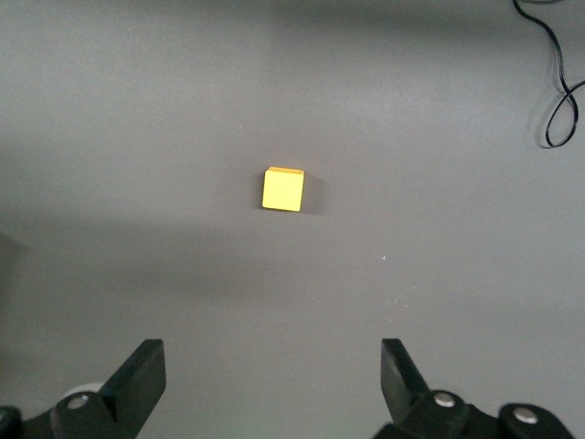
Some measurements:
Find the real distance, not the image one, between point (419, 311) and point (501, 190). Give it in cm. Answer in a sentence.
They're about 21.7 centimetres apart.

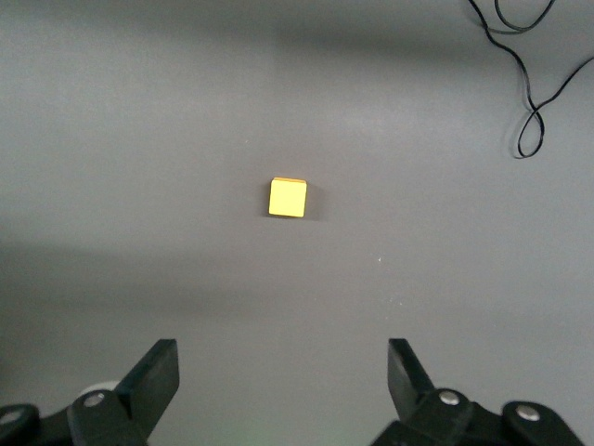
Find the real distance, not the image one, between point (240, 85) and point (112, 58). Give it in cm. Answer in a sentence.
They're about 19.2 centimetres apart.

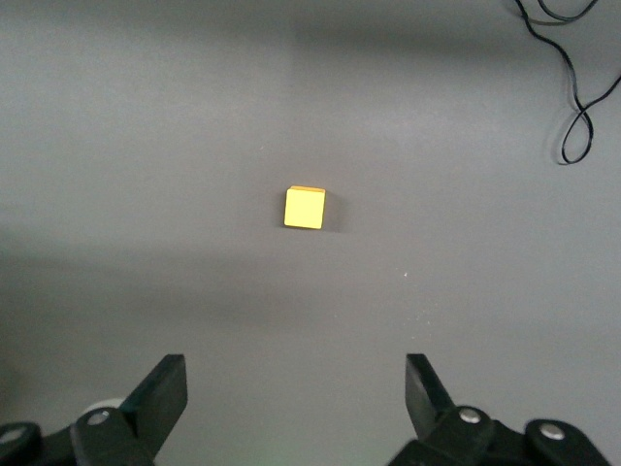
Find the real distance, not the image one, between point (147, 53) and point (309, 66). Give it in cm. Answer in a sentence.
They're about 22.8 centimetres apart.

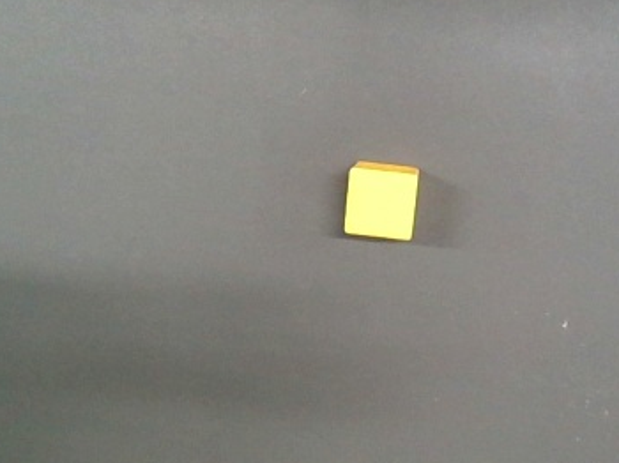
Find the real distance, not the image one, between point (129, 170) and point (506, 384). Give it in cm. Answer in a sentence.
They're about 36.0 centimetres apart.

